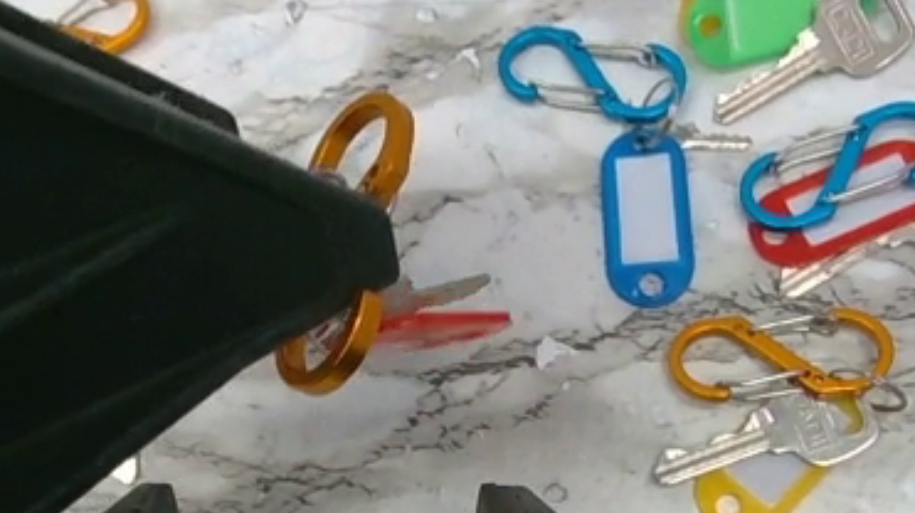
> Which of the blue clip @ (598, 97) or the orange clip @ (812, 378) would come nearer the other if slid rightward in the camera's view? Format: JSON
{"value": "the blue clip"}
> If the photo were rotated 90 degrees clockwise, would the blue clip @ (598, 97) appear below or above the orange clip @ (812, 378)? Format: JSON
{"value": "above"}
